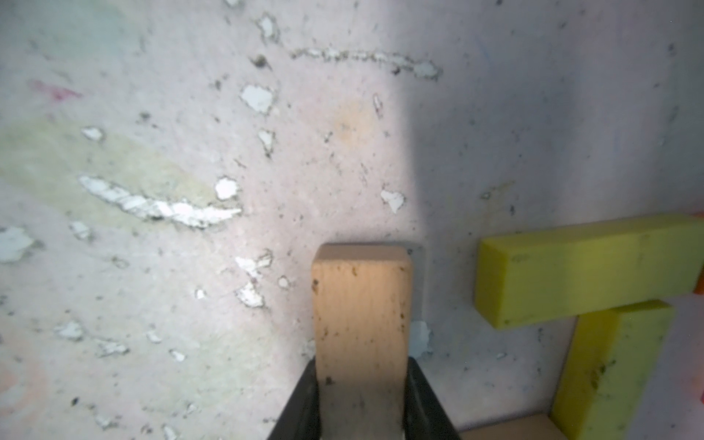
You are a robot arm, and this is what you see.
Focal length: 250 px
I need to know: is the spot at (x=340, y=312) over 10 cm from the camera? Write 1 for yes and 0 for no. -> 0
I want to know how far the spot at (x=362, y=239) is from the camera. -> 8.5 cm.
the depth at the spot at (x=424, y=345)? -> 10.1 cm.
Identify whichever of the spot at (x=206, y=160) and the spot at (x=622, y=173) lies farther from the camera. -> The spot at (x=622, y=173).
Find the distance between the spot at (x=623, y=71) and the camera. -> 8.4 cm.
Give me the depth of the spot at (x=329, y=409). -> 8.0 cm.
